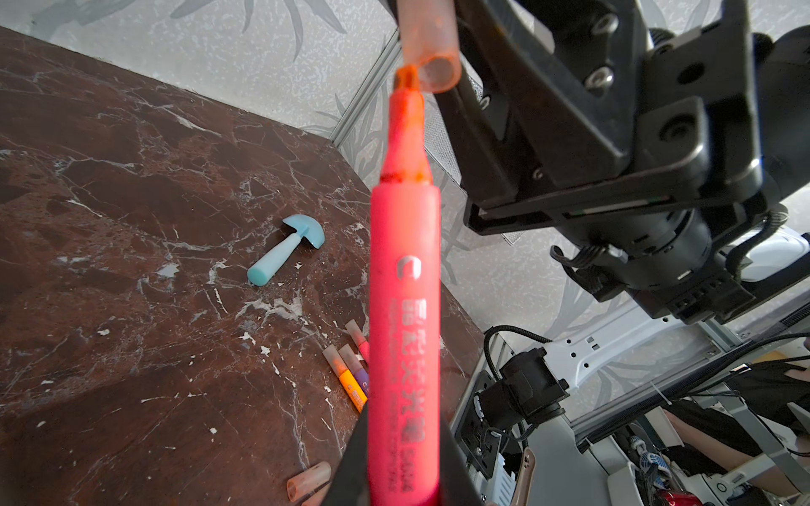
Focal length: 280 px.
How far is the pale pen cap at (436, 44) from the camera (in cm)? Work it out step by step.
True size ≈ 1.5 cm
Opposite edges: (401, 48), (458, 42)
Apparent size = sqrt((458 - 401)^2 + (48 - 42)^2) = 57 px
Distance = focal length * true size / apparent size = 280 * 1.5 / 57 = 7.4 cm
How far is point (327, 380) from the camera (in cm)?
33.6
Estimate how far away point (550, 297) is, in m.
0.720
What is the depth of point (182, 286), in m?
0.292
